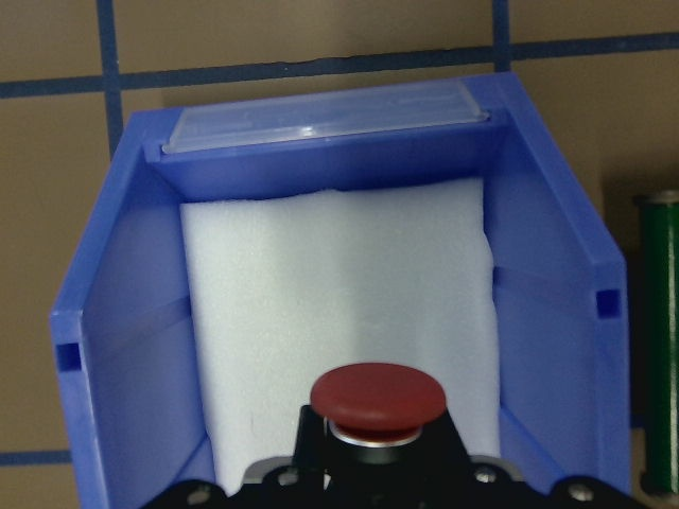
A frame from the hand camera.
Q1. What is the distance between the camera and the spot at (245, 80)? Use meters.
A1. 0.299 m

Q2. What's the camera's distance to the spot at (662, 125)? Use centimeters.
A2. 30.0 cm

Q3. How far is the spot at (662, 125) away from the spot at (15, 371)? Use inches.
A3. 17.0 in

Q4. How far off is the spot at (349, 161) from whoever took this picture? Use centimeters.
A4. 25.2 cm

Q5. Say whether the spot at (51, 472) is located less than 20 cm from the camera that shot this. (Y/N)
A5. N

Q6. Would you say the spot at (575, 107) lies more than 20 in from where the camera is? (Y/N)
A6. N

